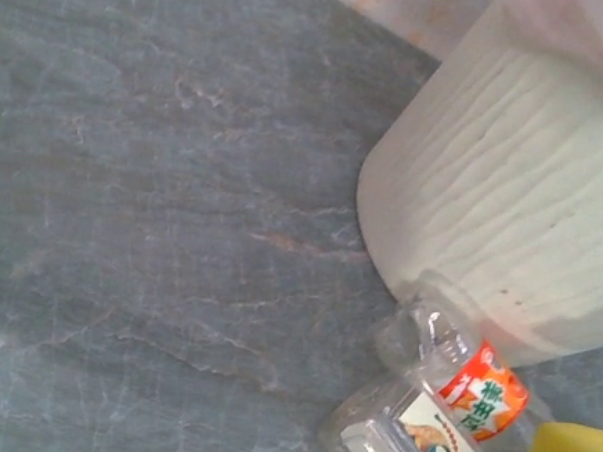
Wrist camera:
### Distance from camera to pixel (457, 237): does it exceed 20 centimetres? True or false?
true

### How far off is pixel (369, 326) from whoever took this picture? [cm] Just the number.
38

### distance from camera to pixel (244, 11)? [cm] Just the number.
49

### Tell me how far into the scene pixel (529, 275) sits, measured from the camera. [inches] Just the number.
12

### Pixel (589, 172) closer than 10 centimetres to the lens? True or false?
false

